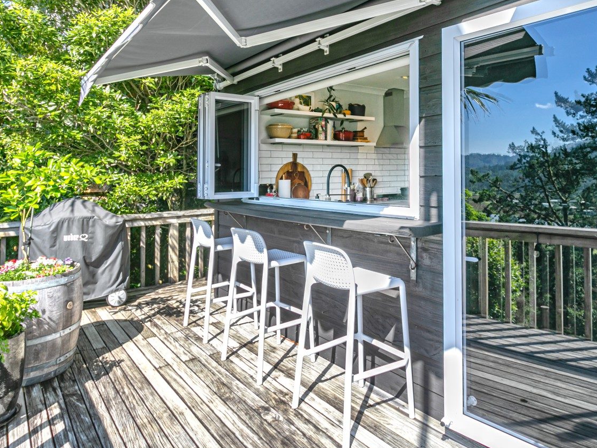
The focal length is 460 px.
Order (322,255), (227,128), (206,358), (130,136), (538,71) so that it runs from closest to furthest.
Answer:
(538,71), (322,255), (206,358), (227,128), (130,136)

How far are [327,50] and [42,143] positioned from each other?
3912 mm

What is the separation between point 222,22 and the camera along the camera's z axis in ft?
8.84

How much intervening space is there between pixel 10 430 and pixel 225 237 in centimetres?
278

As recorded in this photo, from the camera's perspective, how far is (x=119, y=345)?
3.52m

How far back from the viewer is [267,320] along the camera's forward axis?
4.10 m

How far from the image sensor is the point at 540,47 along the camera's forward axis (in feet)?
6.69

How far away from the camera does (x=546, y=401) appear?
209cm

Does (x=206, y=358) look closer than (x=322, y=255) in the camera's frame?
No

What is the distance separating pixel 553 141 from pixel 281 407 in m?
1.94

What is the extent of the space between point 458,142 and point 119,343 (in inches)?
114

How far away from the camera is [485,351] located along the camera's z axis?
89.8 inches

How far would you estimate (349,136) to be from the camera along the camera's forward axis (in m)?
5.70

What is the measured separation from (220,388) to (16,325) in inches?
48.4

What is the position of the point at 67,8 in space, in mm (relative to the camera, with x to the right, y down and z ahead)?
(-2929, -2723, 5654)

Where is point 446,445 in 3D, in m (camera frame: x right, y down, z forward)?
(0.73, 1.09, 2.28)

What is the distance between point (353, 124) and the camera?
19.4 ft

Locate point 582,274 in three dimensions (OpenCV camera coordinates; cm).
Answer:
(112, 20, 187)

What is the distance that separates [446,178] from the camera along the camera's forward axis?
235 centimetres

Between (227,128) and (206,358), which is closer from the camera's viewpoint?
(206,358)

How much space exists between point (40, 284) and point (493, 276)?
8.49 ft

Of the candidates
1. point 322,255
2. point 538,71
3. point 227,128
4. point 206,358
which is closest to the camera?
point 538,71

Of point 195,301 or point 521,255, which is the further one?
point 195,301
